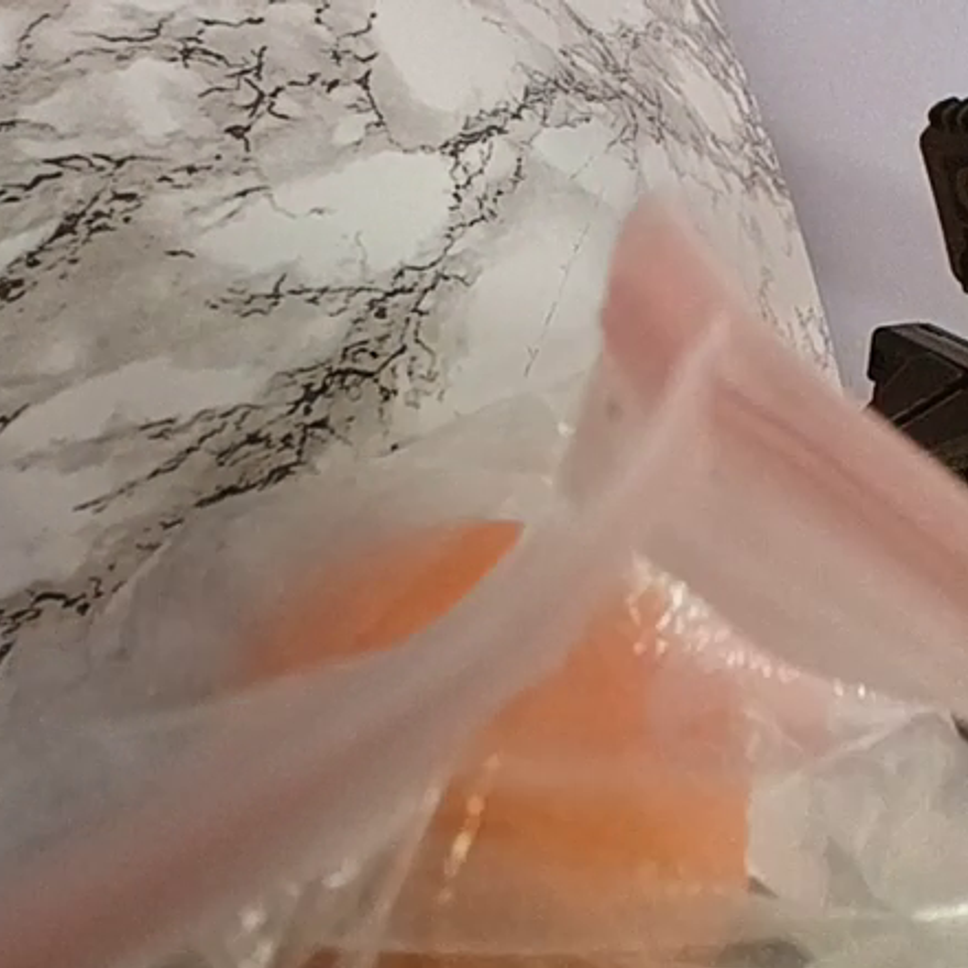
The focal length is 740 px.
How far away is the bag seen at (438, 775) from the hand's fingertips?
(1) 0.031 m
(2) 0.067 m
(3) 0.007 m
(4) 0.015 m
(1)

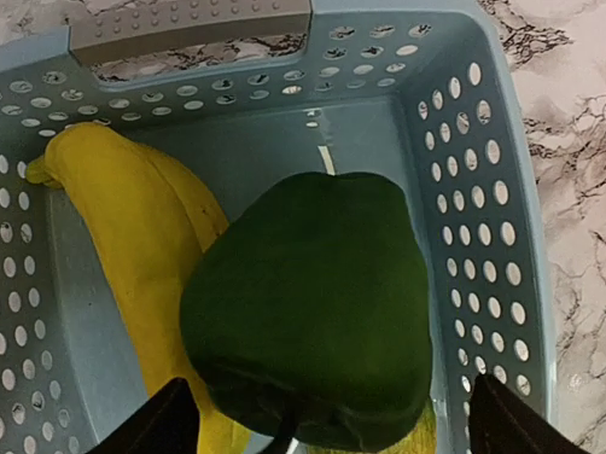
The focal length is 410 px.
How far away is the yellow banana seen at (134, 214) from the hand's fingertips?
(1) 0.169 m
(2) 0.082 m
(2)

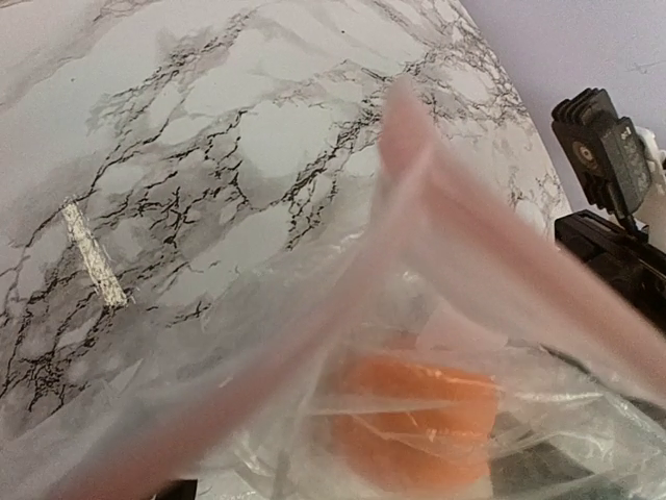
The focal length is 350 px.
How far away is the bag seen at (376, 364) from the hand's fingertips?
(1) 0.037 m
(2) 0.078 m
(2)

